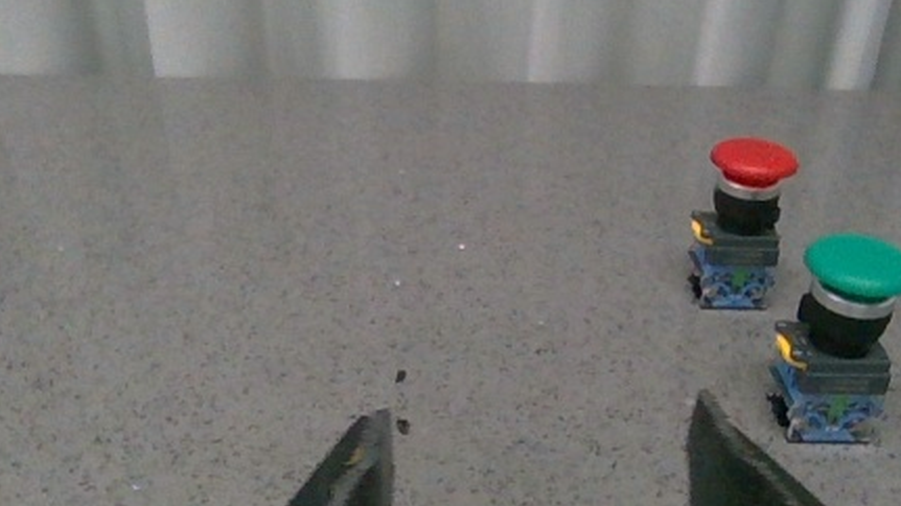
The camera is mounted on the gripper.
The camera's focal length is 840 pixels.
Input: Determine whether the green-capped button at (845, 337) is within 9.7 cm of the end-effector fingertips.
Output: No.
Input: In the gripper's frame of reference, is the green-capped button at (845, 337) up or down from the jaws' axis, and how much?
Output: Down 10.4 cm.
